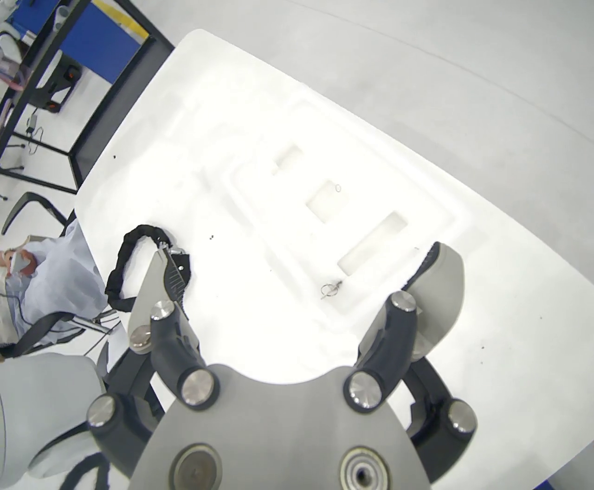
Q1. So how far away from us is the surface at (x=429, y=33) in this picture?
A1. That's 34.7 inches.

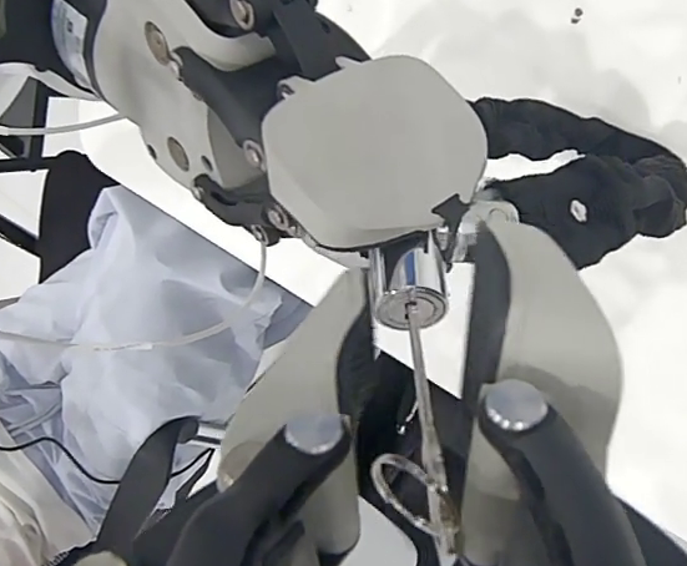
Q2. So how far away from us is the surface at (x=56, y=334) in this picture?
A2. That's 31.1 inches.

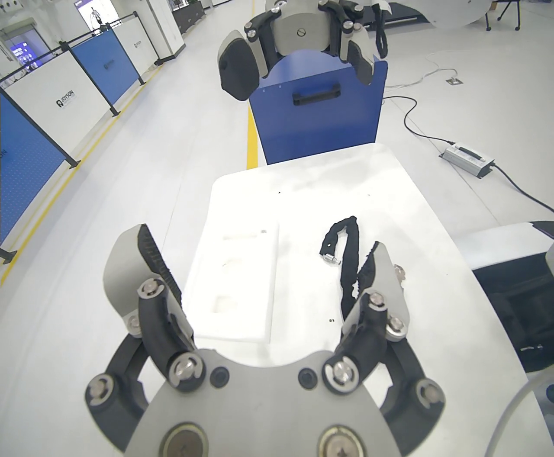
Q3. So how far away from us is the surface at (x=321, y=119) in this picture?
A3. That's 26.4 inches.

